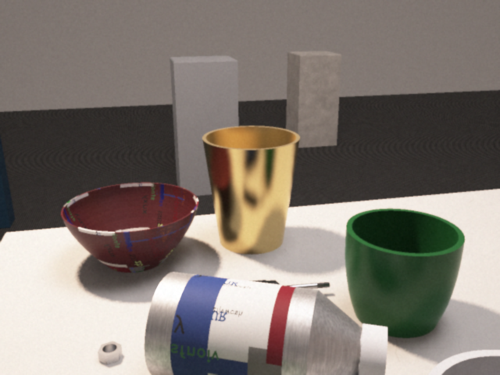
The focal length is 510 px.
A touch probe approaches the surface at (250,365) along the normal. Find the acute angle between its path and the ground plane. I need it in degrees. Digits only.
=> 8
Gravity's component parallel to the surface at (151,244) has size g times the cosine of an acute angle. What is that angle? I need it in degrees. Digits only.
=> 27
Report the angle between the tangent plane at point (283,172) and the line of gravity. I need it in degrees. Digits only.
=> 8
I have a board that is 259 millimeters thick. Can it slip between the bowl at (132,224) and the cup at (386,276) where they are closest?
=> No
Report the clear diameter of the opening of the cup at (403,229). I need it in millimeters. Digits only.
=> 69
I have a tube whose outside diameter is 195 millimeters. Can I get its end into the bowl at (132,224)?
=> No
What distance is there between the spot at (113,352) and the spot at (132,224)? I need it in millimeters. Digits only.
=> 175
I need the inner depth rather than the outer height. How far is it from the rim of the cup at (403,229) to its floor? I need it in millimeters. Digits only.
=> 61
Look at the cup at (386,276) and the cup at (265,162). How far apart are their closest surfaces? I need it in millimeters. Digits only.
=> 82
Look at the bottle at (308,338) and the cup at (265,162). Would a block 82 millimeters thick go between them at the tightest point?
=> Yes
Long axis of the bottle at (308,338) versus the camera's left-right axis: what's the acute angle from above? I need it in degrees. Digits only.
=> 14
